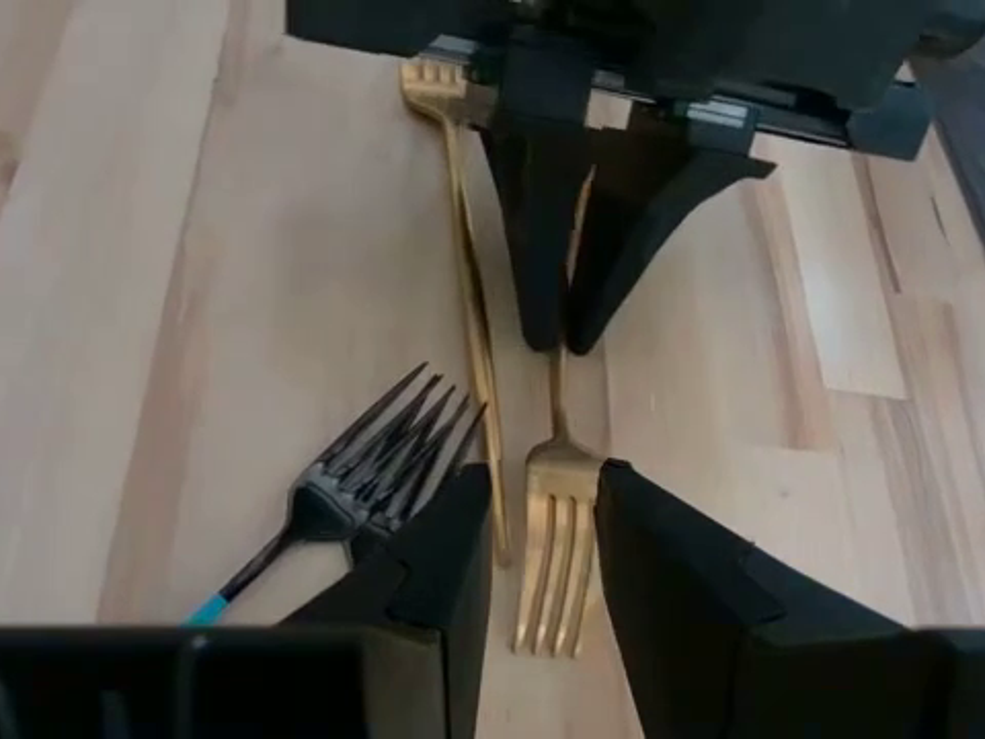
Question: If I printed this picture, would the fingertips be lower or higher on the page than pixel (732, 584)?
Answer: higher

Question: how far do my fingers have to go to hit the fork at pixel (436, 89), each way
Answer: left: 1.2 inches, then up: 2.7 inches, then forward: 6.7 inches

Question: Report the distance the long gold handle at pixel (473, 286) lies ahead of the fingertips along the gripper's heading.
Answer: approx. 4.8 inches

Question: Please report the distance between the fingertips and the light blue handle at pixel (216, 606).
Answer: approx. 3.9 inches

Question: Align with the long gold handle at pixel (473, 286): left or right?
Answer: left

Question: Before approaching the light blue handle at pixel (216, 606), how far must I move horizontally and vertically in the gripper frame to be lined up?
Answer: left: 3.0 inches, then down: 2.1 inches

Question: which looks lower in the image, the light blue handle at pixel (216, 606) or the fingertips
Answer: the light blue handle at pixel (216, 606)

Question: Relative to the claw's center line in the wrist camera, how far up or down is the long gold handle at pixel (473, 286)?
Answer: up: 0.2 inches

